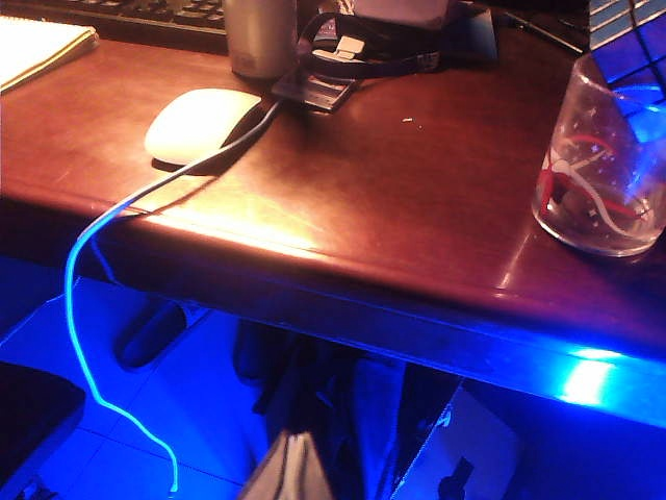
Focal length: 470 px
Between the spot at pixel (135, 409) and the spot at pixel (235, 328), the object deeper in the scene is the spot at pixel (235, 328).
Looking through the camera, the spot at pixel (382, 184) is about 32 centimetres away.
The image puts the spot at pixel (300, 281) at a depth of 27 centimetres.
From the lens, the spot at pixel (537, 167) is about 34 centimetres away.
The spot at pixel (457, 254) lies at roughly 27 centimetres from the camera.
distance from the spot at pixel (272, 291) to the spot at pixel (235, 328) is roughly 93 centimetres
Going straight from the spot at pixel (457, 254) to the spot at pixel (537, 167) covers 12 centimetres.
